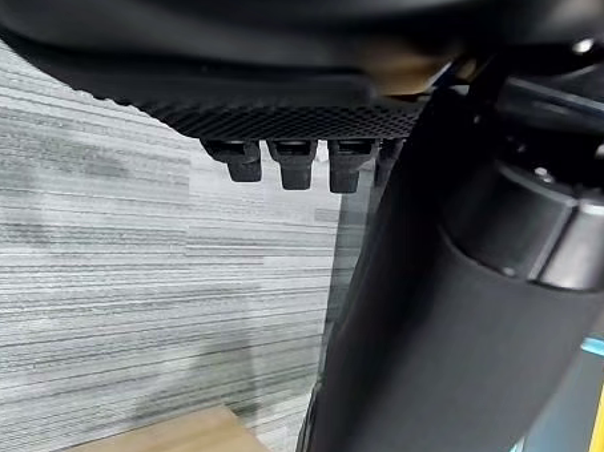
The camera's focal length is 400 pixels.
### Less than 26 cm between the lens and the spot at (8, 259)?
no

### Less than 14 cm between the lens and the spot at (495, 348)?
yes

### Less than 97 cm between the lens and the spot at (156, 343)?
yes

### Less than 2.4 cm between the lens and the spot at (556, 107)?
no

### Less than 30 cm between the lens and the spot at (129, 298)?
no

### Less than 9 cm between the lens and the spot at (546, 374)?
yes

